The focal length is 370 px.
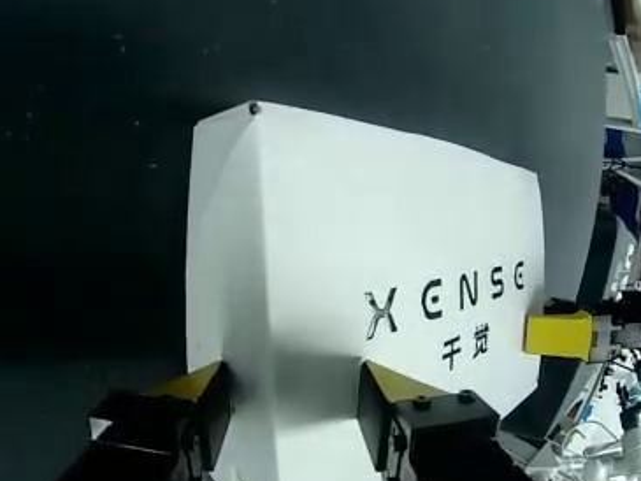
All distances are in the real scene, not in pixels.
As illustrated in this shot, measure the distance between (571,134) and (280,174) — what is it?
430 mm

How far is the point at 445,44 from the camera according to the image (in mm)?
190

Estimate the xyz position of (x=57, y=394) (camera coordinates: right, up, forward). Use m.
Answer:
(-0.101, -0.061, 0.108)

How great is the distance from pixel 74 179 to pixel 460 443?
132 millimetres

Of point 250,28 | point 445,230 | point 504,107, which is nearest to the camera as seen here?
point 250,28

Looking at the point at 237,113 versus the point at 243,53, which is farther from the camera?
the point at 243,53

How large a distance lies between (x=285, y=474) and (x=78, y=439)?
0.09 metres

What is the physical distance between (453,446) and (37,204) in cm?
13.5

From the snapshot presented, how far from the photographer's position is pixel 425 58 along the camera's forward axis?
0.598ft

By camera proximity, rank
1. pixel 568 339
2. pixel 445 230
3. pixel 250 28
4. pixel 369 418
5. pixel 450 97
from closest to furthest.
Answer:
pixel 369 418, pixel 250 28, pixel 445 230, pixel 568 339, pixel 450 97

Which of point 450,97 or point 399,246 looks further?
point 450,97

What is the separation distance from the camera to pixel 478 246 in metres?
0.16

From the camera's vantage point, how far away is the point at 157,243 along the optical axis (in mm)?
123

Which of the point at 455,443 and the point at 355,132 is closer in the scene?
the point at 455,443

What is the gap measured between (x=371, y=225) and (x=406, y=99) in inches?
3.75

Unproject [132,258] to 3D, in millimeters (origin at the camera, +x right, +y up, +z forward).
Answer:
(-66, -7, 118)

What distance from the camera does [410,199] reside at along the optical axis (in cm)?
13.2

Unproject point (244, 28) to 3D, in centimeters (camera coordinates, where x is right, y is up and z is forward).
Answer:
(-2.8, 8.1, 12.2)

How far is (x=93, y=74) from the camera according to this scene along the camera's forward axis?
9.5cm

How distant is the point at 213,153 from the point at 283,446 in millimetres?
94

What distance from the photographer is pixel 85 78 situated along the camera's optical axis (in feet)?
0.31

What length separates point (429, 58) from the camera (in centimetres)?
18.4

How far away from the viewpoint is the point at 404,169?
13.1 centimetres
